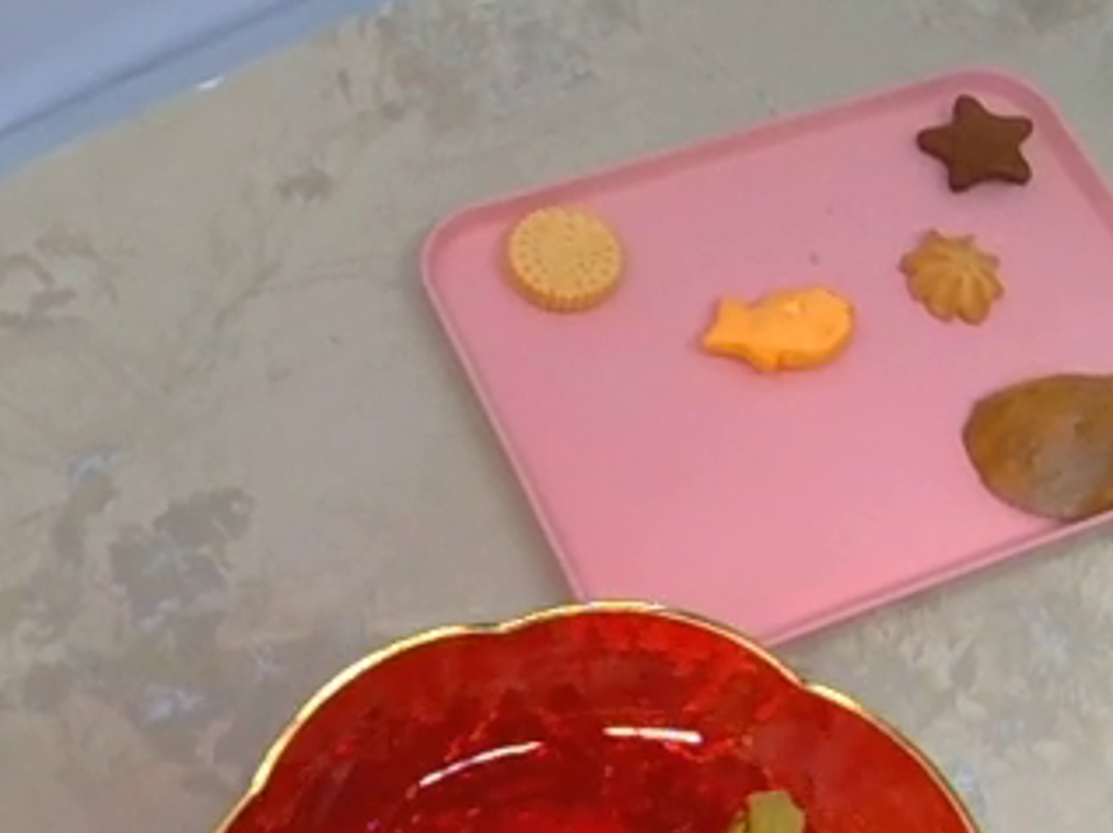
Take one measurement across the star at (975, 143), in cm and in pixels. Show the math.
True span ≈ 5.0 cm
Edge pixels: (915, 143), (1027, 143)
Apparent span = 1027 - 915 = 112 px
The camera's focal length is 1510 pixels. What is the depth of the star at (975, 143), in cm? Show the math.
Distance from the camera = focal length × true span / apparent span = 1510 × 5.0 / 112 = 67.4 cm
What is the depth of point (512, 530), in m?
0.580
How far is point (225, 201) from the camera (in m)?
0.630
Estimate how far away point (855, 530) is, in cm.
58.8
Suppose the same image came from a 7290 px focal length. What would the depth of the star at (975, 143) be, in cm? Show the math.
Distance from the camera = focal length × true span / apparent span = 7290 × 5.0 / 112 = 325.4 cm
